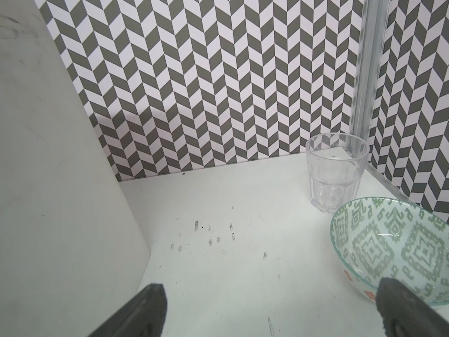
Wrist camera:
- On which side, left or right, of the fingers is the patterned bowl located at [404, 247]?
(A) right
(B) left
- A
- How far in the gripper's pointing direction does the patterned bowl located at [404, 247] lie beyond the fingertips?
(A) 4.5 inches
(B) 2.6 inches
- A
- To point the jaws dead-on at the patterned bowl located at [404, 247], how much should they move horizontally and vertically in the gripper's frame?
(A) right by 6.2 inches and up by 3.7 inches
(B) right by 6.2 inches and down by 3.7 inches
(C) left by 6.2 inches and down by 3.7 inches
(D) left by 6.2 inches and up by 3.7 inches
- B
